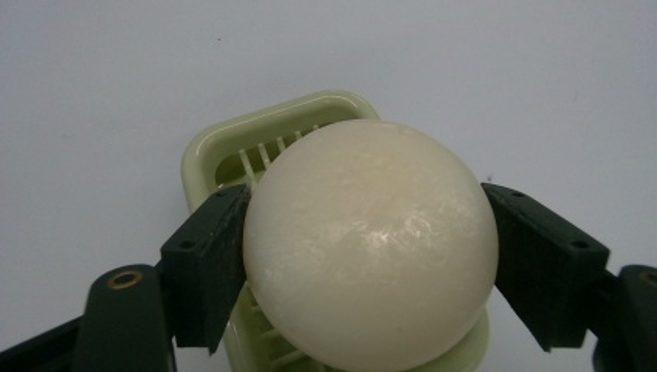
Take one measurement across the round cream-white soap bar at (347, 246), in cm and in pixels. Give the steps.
True size ≈ 6.0 cm
Opposite edges: (244, 246), (496, 246)
Apparent size = 496 − 244 = 252 px
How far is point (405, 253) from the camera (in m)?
0.071
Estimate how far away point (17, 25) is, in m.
0.204
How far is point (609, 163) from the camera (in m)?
0.174
